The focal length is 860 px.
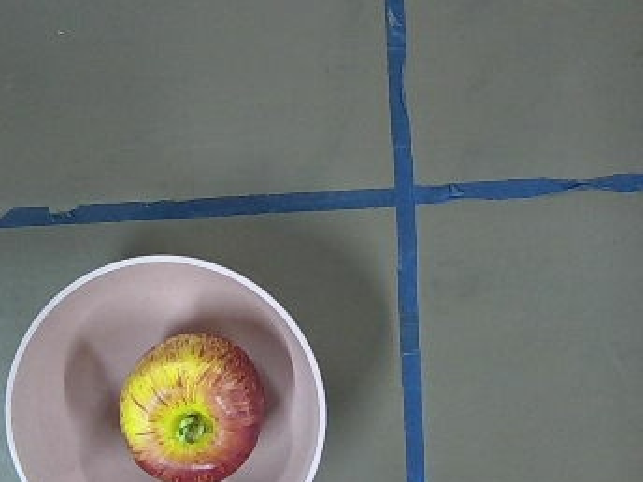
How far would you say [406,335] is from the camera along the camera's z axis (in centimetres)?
46.4

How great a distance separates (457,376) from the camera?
465 mm

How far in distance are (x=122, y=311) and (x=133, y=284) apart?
2.4 cm

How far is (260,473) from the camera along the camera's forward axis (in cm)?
44.9

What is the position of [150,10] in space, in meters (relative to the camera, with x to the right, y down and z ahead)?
(-0.089, -0.120, 0.446)

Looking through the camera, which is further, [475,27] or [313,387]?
[475,27]

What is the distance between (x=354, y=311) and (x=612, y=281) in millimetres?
136

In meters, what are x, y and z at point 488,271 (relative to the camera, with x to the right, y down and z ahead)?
(0.088, 0.016, 0.459)

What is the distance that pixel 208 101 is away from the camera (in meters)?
0.451

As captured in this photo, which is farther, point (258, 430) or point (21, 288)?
point (21, 288)

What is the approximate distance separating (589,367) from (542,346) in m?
0.027

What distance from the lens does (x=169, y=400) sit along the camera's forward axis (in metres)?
0.403

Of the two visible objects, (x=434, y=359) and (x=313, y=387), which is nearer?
(x=313, y=387)

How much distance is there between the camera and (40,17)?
0.446 m

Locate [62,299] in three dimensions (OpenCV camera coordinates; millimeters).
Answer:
(-120, 27, 398)

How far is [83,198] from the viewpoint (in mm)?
457

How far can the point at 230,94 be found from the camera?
450 millimetres

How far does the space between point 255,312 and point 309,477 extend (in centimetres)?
9.0

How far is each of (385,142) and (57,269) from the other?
189 mm

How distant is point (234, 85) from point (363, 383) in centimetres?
17.4

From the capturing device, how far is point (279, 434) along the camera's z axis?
45.3 cm
